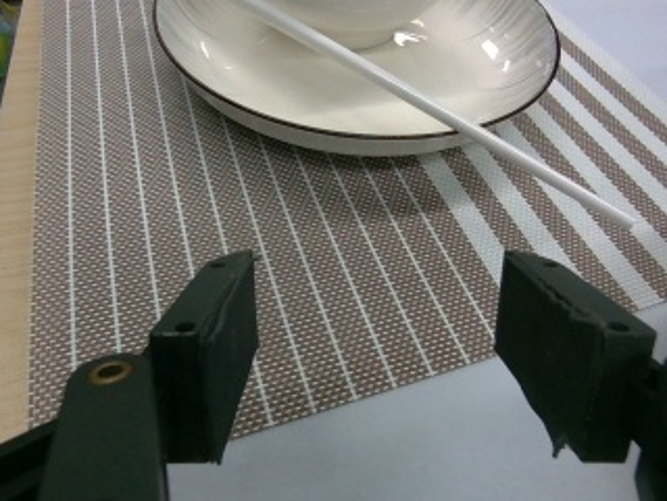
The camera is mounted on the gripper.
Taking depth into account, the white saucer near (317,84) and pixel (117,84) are 9.6 cm apart.
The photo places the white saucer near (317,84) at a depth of 21.2 cm.
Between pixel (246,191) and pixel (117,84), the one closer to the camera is pixel (246,191).
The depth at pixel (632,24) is 28.7 cm.
